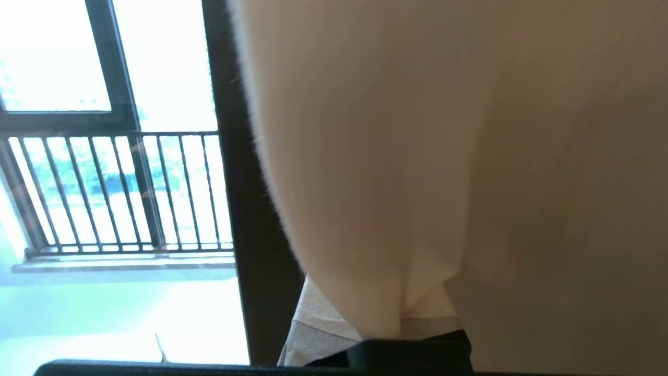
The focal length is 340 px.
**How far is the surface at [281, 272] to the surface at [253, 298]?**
Straight line: 51 millimeters.

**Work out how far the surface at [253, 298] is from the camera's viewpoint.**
Depth: 377 millimeters.

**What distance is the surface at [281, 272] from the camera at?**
358 millimeters, roughly.

